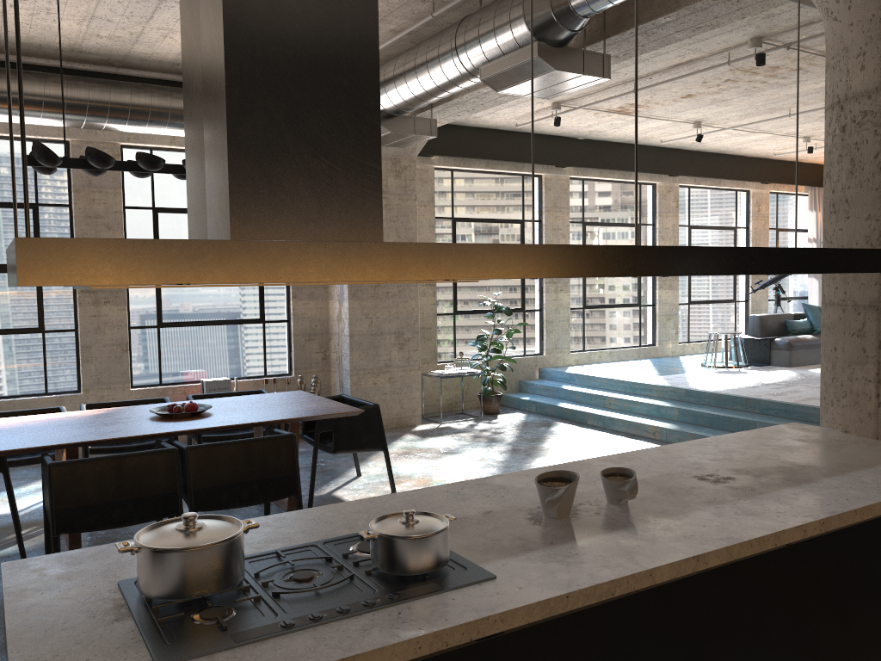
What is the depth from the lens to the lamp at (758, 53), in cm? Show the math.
Edges: (755, 37), (760, 66)
Physical size across the view ≈ 25.0 cm
Size in the image = √((760 − 755)² + (66 − 37)²) = 29 px
Focal length ≈ 760 px
Distance from the camera = focal length × physical size / size in the image = 760 × 25.0 / 29 = 655.2 cm
